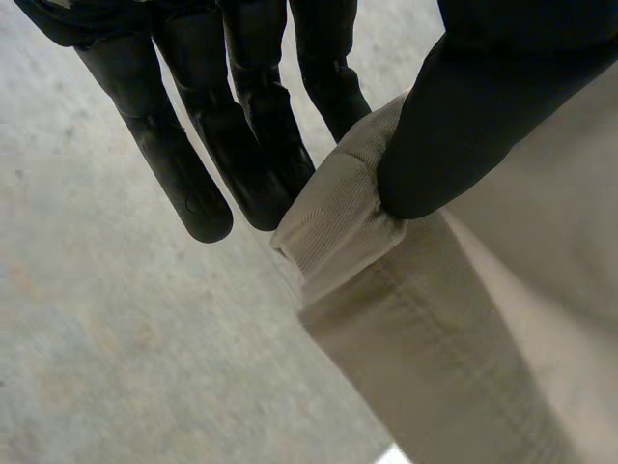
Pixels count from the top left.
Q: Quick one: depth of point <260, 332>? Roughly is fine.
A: Depth: 0.65 meters.
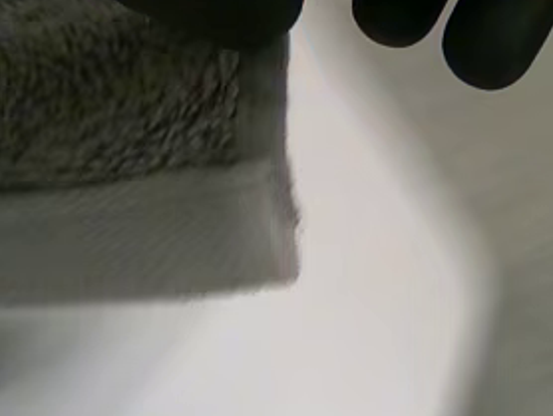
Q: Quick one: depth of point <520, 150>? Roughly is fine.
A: Depth: 0.63 meters.
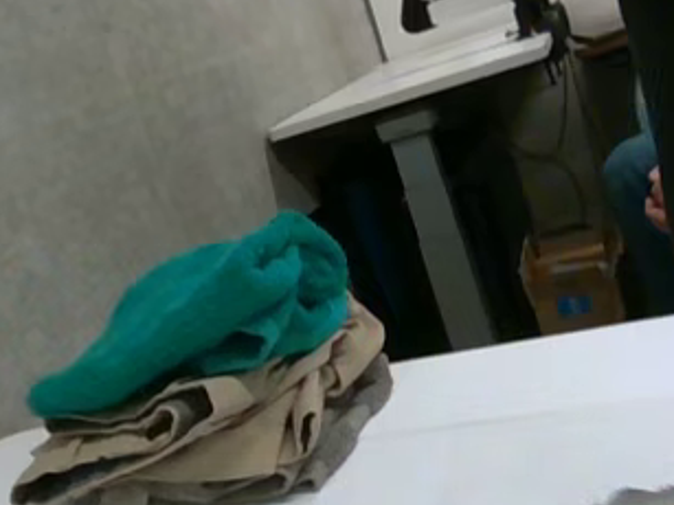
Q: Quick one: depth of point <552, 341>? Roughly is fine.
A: Depth: 0.69 meters.
